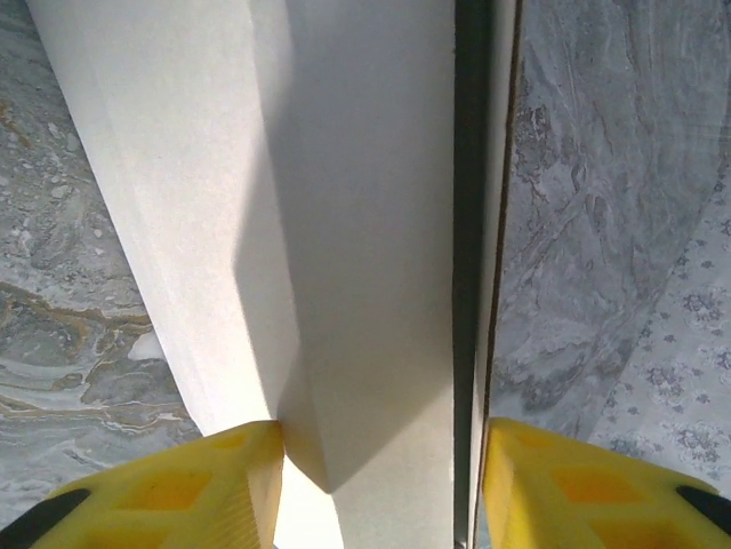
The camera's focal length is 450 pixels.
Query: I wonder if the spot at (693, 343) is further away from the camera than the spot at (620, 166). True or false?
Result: True.
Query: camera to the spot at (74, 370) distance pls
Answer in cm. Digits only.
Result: 17.2
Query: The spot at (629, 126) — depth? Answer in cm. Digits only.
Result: 37.8
